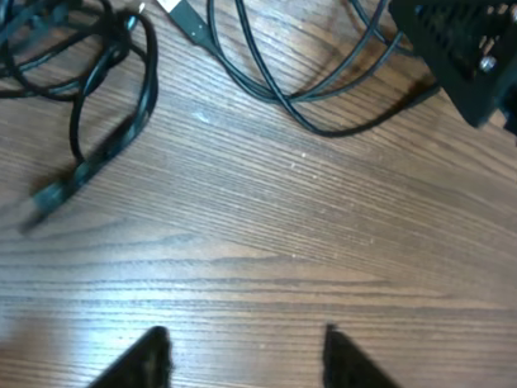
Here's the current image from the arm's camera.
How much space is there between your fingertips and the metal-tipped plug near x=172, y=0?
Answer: 223 mm
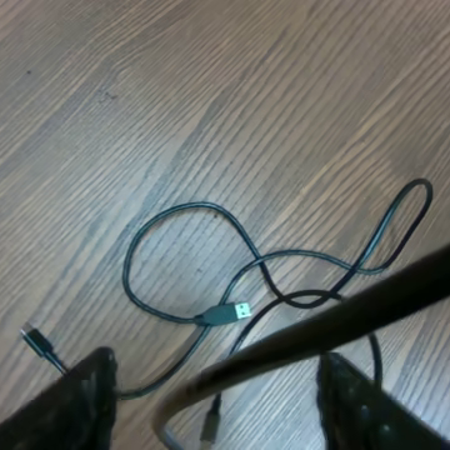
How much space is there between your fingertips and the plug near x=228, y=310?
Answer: 249 mm
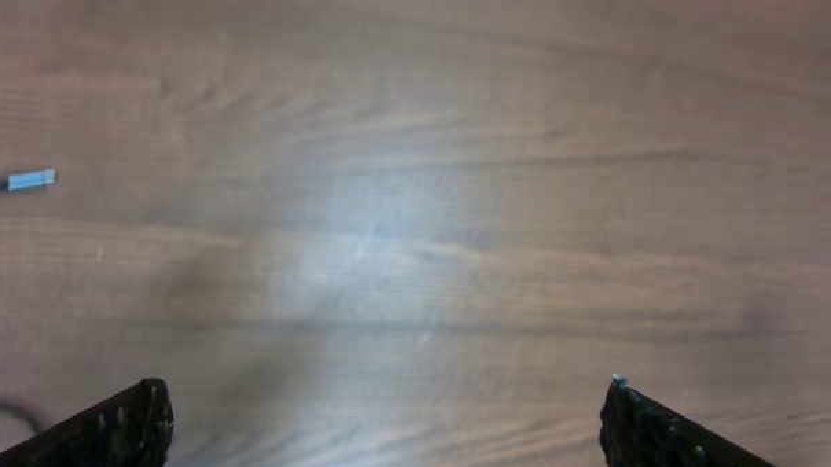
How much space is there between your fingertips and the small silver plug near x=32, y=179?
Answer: 373 mm
